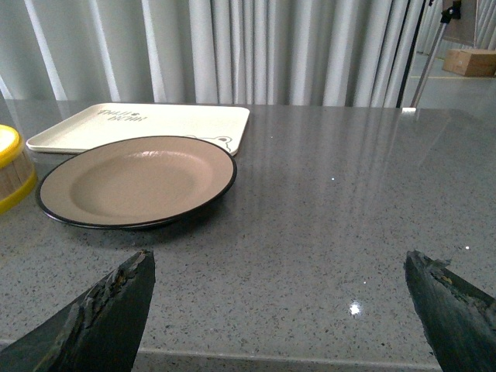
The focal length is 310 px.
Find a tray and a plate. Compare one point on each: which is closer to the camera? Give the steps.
Tray: pixel (105, 123), depth ≈ 65.9 cm
Plate: pixel (145, 181), depth ≈ 40.8 cm
Compare the depths: 40.8 < 65.9
Answer: plate
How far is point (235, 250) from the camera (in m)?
0.32
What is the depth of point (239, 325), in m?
0.24
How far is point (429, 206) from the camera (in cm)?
39.4
